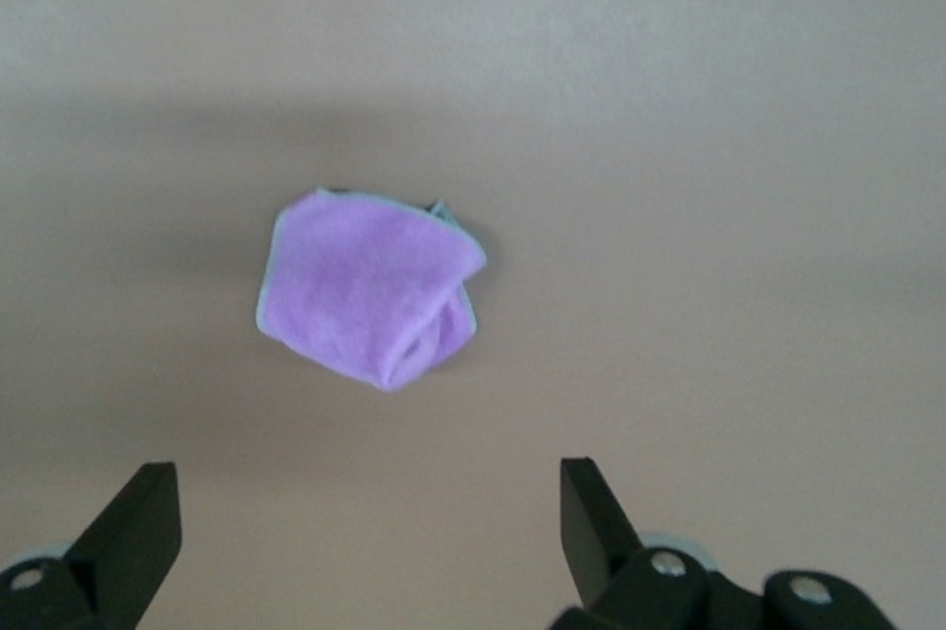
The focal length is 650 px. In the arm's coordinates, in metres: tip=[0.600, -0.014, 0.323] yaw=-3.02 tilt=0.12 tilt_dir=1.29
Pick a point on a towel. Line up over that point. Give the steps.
Towel: pixel (365, 294)
Going straight down, the gripper lands at: (417, 212)
Gap right in the image ≈ -0.039 m
Gap up in the image ≈ -0.060 m
Image right, in the arm's axes = (cos(yaw), sin(yaw)) = (cos(-3.02), sin(-3.02)) = (-0.993, -0.121)
Image up, in the arm's axes = (-sin(yaw), cos(yaw)) = (0.121, -0.993)
Move = gap right * image right + gap up * image up = -0.039 * (-0.993, -0.121) + (-0.060) * (0.121, -0.993) = (0.031, 0.064) m
Goal = tip + move = (0.600, -0.014) + (0.031, 0.064) = (0.631, 0.050) m
Distance to move = sqrt(0.031^2 + 0.064^2) = 0.071 m
Already lined up (within 0.02 m)? 0.071 >= 0.02, so no
